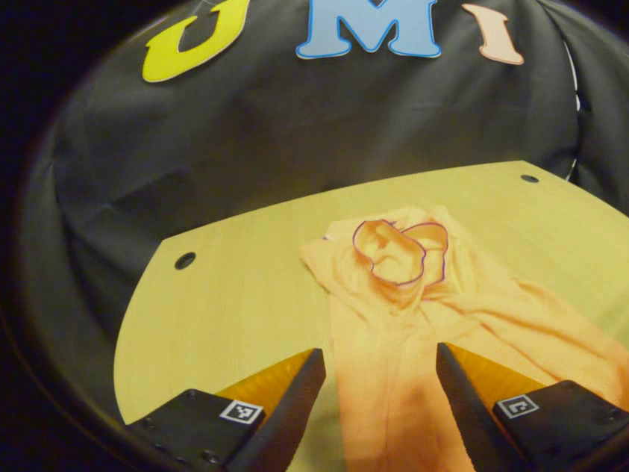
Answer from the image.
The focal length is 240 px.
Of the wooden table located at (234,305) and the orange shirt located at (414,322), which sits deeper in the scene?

The wooden table is the farther one.

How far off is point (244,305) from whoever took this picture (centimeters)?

32.9 centimeters, roughly.

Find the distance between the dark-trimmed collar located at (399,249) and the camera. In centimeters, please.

Somewhere near 30.9 centimeters.

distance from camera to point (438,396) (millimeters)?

Close to 141 millimeters.

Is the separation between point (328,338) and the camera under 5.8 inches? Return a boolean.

False

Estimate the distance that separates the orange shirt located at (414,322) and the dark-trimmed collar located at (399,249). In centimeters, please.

The distance is about 12.4 centimeters.

